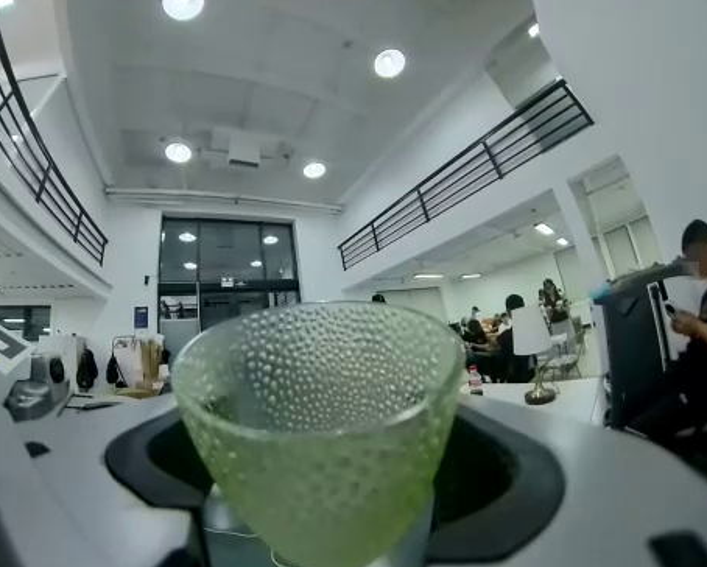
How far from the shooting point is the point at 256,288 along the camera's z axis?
18.702 ft

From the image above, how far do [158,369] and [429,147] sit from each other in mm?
7105

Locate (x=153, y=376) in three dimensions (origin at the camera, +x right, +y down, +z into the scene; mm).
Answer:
(-3849, 1878, 3403)

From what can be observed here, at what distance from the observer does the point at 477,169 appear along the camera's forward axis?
3.489 metres

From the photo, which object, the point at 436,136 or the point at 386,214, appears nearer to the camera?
the point at 436,136

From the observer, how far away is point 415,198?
4.652 metres

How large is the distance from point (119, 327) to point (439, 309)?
9.807m

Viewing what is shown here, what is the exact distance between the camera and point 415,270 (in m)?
6.257

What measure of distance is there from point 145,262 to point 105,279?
0.985m

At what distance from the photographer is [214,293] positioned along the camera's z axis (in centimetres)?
507.0

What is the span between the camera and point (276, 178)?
563.9 cm

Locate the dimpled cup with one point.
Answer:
(318, 421)

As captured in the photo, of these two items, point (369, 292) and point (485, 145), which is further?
point (369, 292)

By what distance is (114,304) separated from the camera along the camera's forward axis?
340.8 cm

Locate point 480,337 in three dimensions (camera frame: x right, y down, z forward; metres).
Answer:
(2.236, 0.938, 3.866)

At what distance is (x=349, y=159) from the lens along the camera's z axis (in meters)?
5.728

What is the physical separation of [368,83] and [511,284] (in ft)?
23.049

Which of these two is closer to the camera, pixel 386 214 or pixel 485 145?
pixel 485 145
